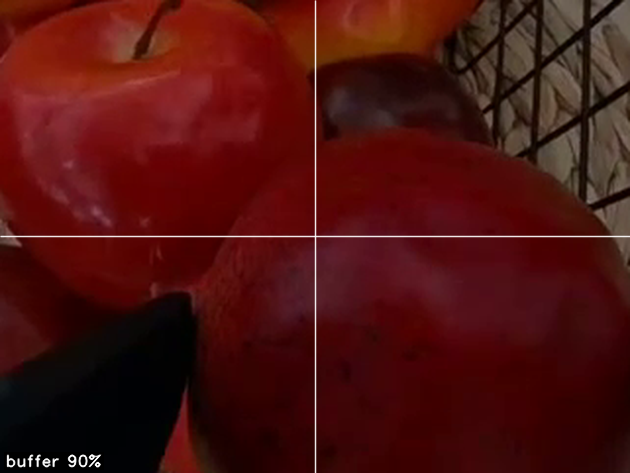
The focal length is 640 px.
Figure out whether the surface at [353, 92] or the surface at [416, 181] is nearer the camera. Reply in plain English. In the comparison between the surface at [416, 181] and the surface at [353, 92], the closer to the camera is the surface at [416, 181].
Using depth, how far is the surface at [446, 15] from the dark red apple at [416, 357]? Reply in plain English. The real-world distance between the surface at [446, 15] and the dark red apple at [416, 357] is approximately 17 cm.
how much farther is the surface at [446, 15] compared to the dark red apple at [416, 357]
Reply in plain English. Compared with the dark red apple at [416, 357], the surface at [446, 15] is farther from the lens by 14 cm.
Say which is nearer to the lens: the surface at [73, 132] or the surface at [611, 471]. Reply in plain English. Of the surface at [73, 132] and the surface at [611, 471], the camera is closer to the surface at [611, 471].
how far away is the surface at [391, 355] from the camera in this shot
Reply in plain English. By my estimate, the surface at [391, 355] is 9 cm from the camera.
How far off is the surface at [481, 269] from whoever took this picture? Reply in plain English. The camera sees the surface at [481, 269] at a depth of 9 cm.
